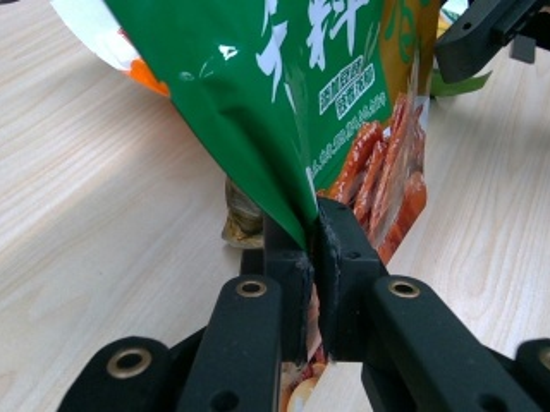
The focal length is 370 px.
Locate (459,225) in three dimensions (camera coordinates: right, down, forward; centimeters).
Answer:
(11.2, 1.2, 22.6)

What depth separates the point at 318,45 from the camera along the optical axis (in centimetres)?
8.4

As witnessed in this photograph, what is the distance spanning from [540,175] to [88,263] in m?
0.292

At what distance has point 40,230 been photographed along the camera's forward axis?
196 mm

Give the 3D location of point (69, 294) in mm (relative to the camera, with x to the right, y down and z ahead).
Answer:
(-99, 43, 178)

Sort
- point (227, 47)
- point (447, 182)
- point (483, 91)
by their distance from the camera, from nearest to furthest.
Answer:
point (227, 47)
point (447, 182)
point (483, 91)

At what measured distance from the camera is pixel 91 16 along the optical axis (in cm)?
22.6

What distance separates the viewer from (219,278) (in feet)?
0.625

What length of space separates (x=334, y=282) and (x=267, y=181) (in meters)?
0.025

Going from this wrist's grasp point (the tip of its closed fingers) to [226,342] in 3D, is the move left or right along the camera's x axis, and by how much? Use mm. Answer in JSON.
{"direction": "left", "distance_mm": 16}

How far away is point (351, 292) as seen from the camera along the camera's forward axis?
3.05 inches

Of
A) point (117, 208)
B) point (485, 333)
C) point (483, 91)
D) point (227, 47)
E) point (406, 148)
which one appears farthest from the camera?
point (483, 91)

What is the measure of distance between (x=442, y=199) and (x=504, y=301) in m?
0.068

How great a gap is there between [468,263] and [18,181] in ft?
0.859

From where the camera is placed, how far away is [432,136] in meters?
0.271

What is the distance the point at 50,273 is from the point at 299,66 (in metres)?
0.167

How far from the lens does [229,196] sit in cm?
19.4

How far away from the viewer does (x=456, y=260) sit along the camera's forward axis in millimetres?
211

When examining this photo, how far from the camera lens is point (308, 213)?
87mm

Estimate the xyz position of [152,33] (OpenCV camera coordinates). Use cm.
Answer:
(-1.7, -2.4, 5.2)

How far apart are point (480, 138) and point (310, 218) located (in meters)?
0.241

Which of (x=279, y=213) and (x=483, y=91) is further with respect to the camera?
(x=483, y=91)

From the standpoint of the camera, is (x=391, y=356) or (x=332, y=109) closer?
(x=391, y=356)

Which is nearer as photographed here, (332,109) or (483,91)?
(332,109)

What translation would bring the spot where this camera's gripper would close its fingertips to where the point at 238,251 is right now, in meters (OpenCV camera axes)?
(-0.028, 0.017, 0.087)

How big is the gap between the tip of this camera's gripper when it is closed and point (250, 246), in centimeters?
9.0

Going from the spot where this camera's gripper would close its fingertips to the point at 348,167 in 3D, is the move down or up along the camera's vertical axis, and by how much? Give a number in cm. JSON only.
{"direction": "up", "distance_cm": 2.0}
